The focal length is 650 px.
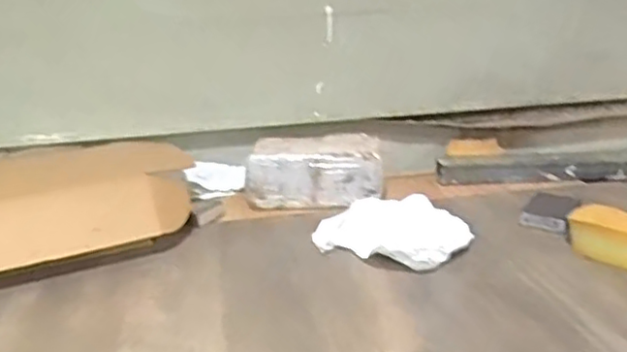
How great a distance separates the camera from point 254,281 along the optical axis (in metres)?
0.891

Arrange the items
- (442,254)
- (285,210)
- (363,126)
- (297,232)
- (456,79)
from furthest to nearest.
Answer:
(456,79) > (363,126) > (285,210) > (297,232) > (442,254)

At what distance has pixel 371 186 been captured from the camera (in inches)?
43.70

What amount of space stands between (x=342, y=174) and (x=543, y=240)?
33.8 cm

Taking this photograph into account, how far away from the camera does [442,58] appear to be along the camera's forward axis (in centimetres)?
155.1

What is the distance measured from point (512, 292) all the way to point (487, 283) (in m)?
0.035

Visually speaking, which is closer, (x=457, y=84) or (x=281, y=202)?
(x=281, y=202)

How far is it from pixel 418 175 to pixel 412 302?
474mm

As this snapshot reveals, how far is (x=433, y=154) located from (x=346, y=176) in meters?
0.256

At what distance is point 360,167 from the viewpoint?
1099 mm

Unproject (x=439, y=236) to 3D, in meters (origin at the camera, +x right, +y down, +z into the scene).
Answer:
(0.174, 0.083, 0.905)

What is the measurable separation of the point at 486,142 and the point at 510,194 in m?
0.230

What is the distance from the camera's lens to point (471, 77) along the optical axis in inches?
63.46

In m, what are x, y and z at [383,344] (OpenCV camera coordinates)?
(0.078, 0.189, 0.735)

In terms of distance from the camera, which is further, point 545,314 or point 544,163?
point 544,163

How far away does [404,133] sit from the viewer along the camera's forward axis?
4.295ft

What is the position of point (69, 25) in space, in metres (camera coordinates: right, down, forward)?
(-0.463, -0.285, 1.241)

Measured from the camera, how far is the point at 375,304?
2.659 feet

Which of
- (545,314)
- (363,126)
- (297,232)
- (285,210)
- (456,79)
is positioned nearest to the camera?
(545,314)

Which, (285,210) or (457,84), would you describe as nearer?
(285,210)

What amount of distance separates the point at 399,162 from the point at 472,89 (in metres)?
0.490

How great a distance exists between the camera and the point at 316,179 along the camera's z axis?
1.121 meters

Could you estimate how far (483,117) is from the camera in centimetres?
132.6
